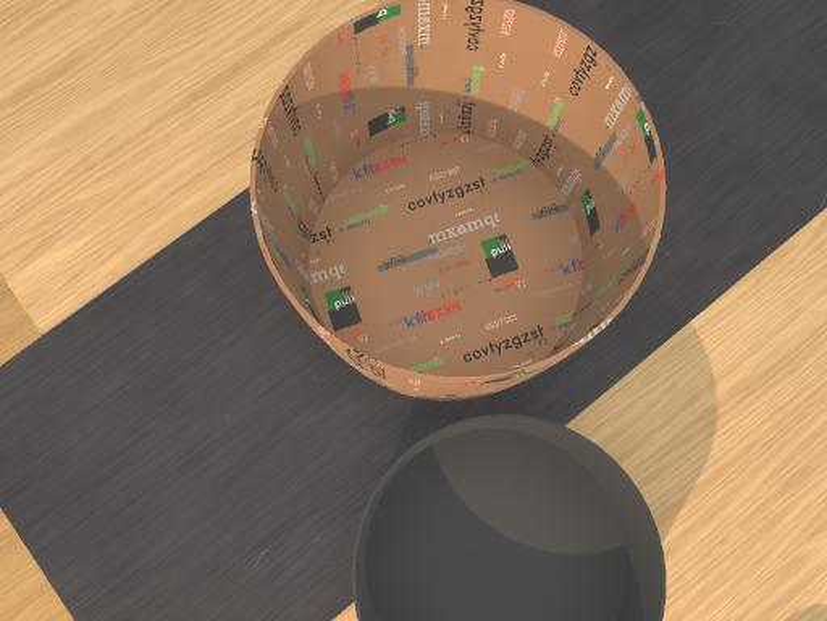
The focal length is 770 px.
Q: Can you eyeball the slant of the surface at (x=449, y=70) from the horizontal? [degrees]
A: 87°
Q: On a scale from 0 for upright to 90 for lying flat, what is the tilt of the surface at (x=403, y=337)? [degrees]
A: 90°
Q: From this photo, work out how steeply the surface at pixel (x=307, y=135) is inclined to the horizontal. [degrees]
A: 87°
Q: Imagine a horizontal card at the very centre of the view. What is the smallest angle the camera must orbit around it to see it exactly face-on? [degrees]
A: 13°
